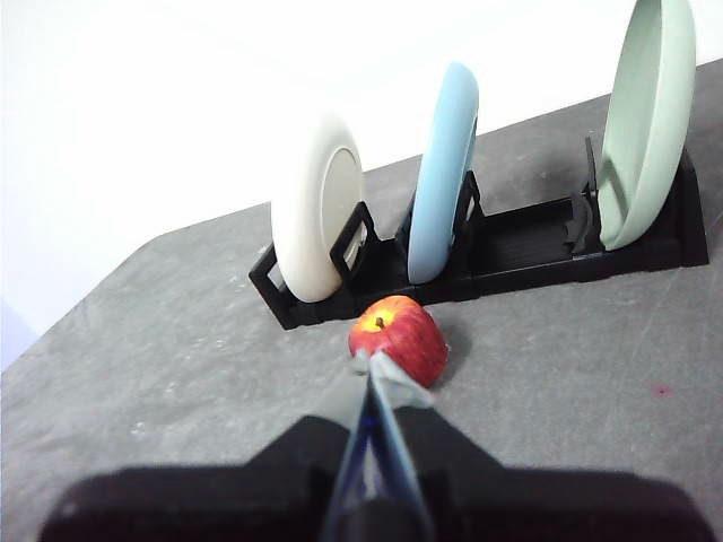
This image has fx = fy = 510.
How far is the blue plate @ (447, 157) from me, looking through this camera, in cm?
The distance between the lens and the blue plate @ (447, 157) is 37.1 cm.
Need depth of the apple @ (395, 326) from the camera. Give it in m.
The depth of the apple @ (395, 326) is 0.369 m.
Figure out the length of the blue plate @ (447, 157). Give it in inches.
End to end, the blue plate @ (447, 157) spans about 6.9 in.
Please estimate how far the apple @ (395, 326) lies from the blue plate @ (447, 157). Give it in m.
Going straight from the apple @ (395, 326) to the blue plate @ (447, 157) covers 0.129 m.
